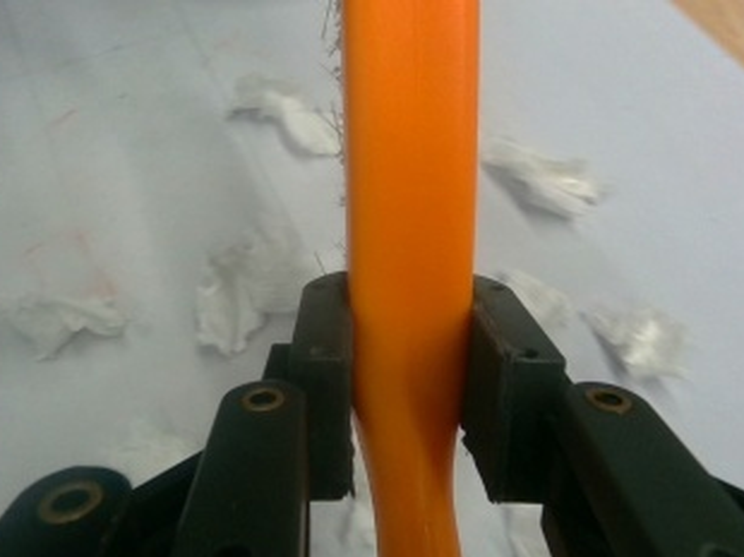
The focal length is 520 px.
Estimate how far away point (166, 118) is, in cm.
27.8
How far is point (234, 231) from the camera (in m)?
0.249
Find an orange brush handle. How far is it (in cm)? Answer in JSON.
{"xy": [409, 37], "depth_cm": 7.9}
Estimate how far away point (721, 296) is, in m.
0.248
